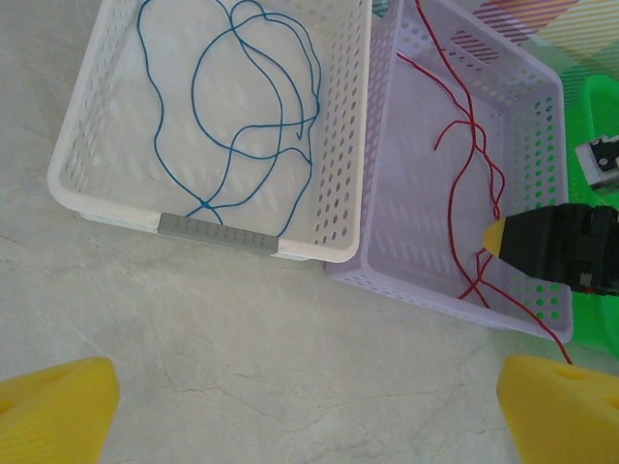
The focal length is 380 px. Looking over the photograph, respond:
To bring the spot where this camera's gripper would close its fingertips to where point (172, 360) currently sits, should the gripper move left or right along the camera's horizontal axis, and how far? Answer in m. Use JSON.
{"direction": "left", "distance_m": 0.103}

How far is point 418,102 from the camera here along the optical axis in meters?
0.476

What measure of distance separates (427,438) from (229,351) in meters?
0.221

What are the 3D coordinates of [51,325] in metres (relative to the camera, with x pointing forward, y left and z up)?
(0.267, 0.179, -0.065)

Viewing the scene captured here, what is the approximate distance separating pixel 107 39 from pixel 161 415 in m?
0.276

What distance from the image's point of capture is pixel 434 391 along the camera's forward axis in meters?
0.390

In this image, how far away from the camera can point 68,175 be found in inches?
9.27

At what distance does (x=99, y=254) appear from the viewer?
29.0 cm

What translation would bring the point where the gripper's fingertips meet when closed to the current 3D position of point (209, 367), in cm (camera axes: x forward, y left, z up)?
(21.2, 7.7, -7.3)

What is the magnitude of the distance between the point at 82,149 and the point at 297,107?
0.212 metres

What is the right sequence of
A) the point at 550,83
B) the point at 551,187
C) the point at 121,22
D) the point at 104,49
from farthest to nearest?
1. the point at 550,83
2. the point at 551,187
3. the point at 121,22
4. the point at 104,49

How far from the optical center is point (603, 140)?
0.303 m

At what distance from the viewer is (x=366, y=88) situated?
334 mm

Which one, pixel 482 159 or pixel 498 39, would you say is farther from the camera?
pixel 482 159

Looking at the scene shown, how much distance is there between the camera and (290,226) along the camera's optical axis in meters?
0.361

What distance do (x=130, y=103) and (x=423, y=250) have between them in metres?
0.326

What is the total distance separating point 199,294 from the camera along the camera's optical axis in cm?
31.5

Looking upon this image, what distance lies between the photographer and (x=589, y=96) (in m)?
0.476

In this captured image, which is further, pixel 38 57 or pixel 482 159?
pixel 482 159

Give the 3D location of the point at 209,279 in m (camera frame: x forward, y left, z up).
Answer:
(0.320, 0.080, -0.039)

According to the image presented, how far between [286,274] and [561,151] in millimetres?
361

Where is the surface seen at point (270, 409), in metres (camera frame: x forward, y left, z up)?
(0.317, 0.028, -0.148)

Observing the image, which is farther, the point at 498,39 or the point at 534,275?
the point at 498,39

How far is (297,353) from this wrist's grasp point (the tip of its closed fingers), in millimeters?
256

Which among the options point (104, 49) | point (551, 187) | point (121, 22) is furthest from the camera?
point (551, 187)

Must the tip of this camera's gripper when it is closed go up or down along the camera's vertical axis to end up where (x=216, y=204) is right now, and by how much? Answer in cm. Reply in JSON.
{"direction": "up", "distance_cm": 6.1}

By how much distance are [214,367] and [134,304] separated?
81mm
